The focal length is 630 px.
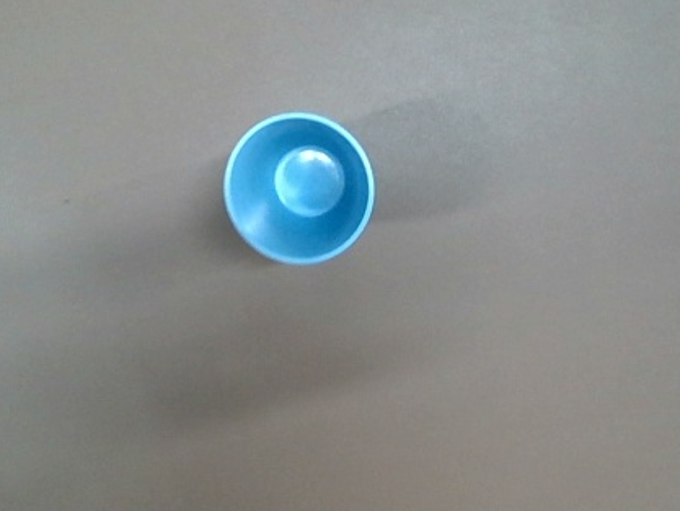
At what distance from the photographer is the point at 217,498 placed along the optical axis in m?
0.481

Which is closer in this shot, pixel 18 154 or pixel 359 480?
pixel 18 154

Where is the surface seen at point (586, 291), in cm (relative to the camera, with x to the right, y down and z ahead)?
(18.1, 2.6, 45.2)

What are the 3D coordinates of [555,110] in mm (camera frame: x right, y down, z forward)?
(148, -100, 433)

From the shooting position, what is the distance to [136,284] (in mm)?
457

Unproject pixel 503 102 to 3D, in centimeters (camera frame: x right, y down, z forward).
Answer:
(11.2, -10.4, 43.3)

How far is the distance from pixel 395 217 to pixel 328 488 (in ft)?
0.704

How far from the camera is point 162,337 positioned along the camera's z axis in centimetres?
46.2

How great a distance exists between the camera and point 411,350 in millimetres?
461

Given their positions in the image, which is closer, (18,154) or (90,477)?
(18,154)

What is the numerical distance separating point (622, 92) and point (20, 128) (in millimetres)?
410

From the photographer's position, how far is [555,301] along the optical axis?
45.4cm

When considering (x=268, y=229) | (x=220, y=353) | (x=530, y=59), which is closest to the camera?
(x=268, y=229)

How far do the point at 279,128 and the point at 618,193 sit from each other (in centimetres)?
24.7

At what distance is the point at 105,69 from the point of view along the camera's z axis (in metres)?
0.434

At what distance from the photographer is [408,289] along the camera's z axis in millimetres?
454

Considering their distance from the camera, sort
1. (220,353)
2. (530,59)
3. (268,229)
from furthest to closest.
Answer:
(220,353) → (530,59) → (268,229)

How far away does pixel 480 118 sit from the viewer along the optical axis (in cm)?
43.5

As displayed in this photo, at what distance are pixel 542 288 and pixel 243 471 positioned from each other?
264 millimetres

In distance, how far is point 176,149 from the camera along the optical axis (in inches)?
17.39

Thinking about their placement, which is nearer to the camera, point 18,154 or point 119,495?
point 18,154

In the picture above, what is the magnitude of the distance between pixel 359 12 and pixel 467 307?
0.215m

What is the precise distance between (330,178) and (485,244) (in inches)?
4.68
